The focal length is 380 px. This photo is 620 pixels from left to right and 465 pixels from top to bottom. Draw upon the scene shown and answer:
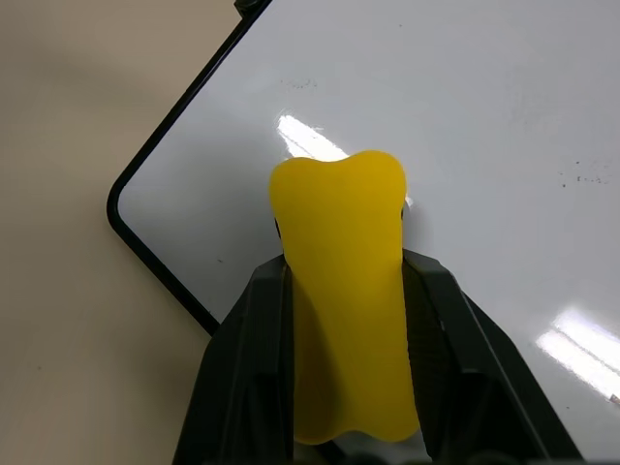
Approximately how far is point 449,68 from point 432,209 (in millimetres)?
45

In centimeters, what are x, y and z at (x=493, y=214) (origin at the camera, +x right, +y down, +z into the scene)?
(5.2, -0.5, 10.5)

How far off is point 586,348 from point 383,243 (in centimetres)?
5.7

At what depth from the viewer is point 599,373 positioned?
3.58 inches

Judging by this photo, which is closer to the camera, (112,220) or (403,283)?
(403,283)

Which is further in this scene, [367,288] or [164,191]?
[164,191]

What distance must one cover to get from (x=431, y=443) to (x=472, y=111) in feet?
0.29

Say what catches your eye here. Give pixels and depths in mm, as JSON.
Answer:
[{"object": "eraser", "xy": [344, 292], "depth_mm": 87}]

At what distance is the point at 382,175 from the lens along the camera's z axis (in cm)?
9.3

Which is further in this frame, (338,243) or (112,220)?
(112,220)

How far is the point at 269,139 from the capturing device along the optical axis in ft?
0.41

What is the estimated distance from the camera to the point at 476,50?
116 millimetres

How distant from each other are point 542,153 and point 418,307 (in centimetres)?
6.3

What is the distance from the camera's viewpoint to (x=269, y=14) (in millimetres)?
135

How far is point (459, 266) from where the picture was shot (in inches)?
4.11

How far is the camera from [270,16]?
13.4 cm

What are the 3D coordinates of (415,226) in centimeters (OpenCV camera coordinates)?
(3.1, -0.2, 11.0)

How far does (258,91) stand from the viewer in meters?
0.13
